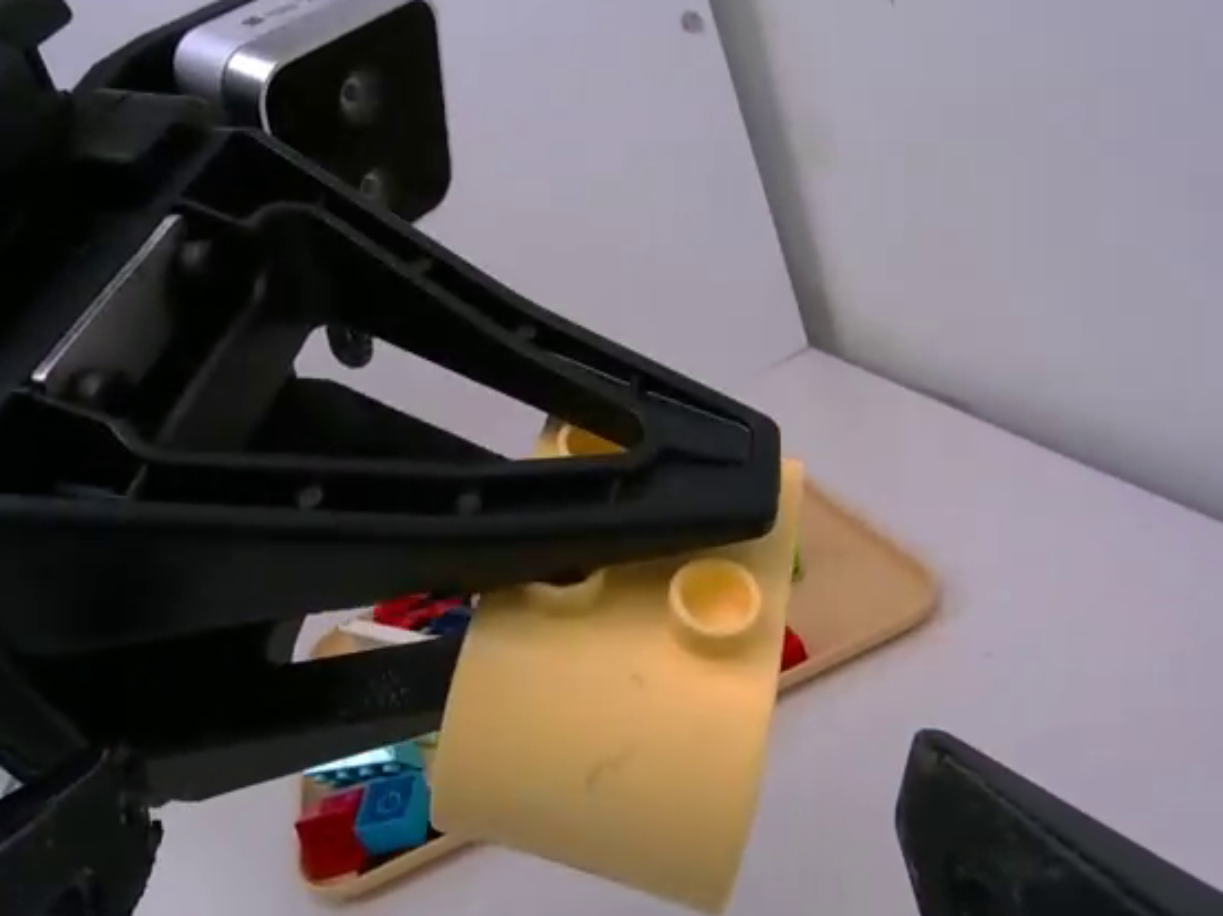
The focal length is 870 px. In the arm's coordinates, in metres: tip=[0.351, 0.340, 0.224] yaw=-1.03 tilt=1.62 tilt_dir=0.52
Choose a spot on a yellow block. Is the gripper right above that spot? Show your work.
Yellow block: pixel (622, 713)
Going straight down, the gripper lands at: (524, 786)
Error right in the image ≈ 0.013 m
Error up in the image ≈ -0.003 m
Image right, in the arm's axes = (cos(yaw), sin(yaw)) = (cos(-1.03), sin(-1.03)) = (0.515, -0.857)
Image up, in the arm's axes = (-sin(yaw), cos(yaw)) = (0.857, 0.515)
Move = error right * image right + error up * image up = 0.013 * (0.515, -0.857) + (-0.003) * (0.857, 0.515) = (0.004, -0.013) m
Goal = tip + move = (0.351, 0.340) + (0.004, -0.013) = (0.355, 0.327) m
Length of the move = sqrt(0.004^2 + (-0.013)^2) = 0.014 m
Lined up (within 0.02 m)? 0.014 < 0.02, so yes
